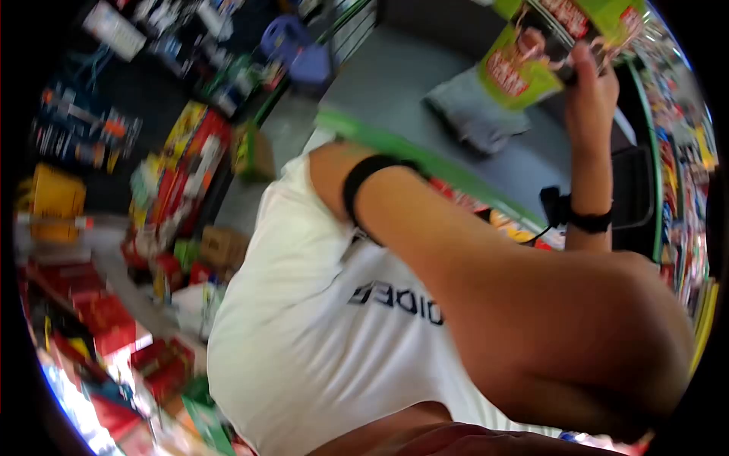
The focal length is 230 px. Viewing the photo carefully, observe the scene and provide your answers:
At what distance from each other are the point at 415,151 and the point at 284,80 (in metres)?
1.51

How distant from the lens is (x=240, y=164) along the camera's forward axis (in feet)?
3.88

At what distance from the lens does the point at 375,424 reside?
13.9 centimetres

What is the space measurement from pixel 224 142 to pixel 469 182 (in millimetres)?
1462

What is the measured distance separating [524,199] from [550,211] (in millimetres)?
119

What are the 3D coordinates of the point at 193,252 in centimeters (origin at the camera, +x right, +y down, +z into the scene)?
(-114.5, 18.1, 119.5)

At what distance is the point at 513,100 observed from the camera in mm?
216

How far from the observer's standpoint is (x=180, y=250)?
1128 millimetres

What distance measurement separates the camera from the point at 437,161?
0.39 metres

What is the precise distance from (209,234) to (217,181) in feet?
1.22

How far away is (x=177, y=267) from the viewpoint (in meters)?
1.06

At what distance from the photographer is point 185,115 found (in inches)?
36.98

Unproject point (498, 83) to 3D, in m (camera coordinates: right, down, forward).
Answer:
(0.154, -0.167, 0.208)

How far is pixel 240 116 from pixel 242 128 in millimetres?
249

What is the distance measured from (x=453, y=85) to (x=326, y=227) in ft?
1.12

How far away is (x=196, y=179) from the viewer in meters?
1.09

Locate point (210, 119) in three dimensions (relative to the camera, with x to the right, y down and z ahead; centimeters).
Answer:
(-91.7, -60.8, 102.0)

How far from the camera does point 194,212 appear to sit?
1.17m
